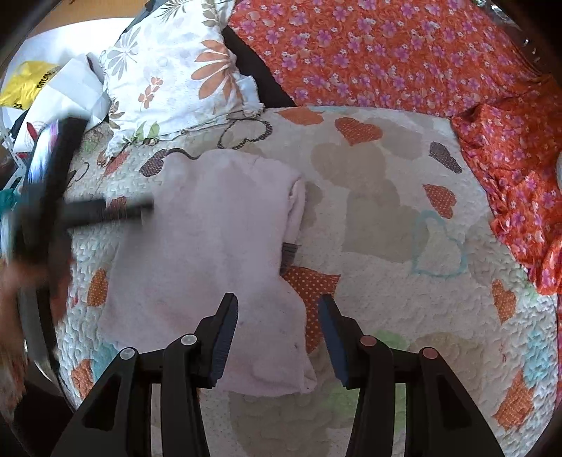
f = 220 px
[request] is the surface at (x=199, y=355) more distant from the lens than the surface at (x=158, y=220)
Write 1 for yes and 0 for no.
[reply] 0
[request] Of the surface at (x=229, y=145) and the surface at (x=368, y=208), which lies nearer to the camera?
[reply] surface at (x=368, y=208)
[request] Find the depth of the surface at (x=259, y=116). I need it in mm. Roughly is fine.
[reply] 384
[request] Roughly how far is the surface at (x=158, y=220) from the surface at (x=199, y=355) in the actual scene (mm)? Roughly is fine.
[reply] 188
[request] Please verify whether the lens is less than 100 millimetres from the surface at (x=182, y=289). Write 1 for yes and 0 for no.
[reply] 0
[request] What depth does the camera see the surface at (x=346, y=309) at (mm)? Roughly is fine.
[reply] 190
